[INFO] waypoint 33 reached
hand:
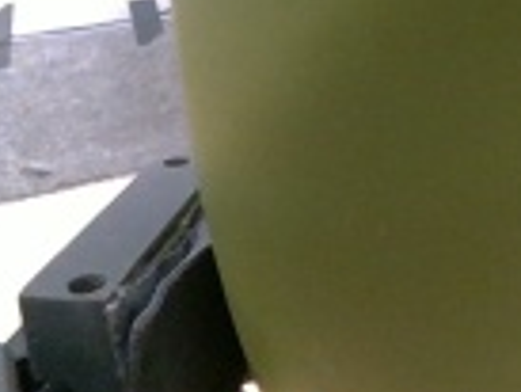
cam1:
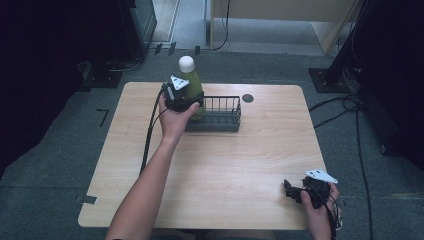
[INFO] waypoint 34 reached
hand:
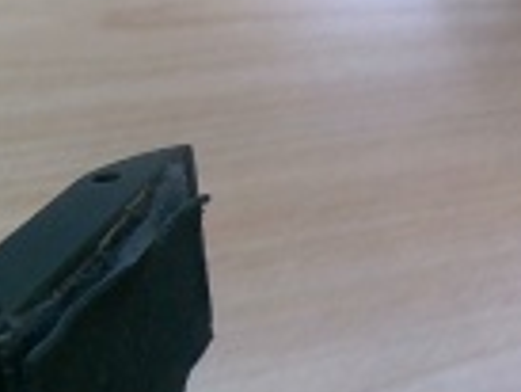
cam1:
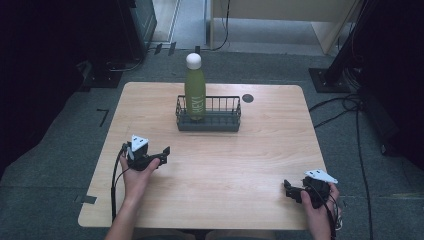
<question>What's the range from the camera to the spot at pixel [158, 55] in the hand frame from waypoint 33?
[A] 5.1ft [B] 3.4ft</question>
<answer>A</answer>
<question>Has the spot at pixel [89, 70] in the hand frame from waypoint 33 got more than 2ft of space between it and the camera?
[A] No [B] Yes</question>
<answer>B</answer>
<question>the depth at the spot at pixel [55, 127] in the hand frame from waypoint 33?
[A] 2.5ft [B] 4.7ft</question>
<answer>B</answer>
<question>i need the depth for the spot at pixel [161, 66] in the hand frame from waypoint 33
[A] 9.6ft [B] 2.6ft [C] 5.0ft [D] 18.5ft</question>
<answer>C</answer>
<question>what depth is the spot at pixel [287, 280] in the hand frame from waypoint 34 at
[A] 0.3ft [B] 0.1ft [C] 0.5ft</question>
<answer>C</answer>
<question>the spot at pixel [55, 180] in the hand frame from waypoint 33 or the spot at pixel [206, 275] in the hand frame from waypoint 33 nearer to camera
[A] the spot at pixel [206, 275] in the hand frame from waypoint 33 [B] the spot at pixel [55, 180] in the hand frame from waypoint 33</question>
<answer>A</answer>
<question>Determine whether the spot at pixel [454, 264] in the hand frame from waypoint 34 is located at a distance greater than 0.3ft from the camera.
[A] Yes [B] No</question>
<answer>A</answer>
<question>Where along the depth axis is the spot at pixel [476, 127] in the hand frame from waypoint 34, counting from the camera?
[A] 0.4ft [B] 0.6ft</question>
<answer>B</answer>
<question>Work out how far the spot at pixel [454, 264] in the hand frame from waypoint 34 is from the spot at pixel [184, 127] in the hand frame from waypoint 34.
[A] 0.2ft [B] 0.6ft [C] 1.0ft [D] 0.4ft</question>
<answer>A</answer>
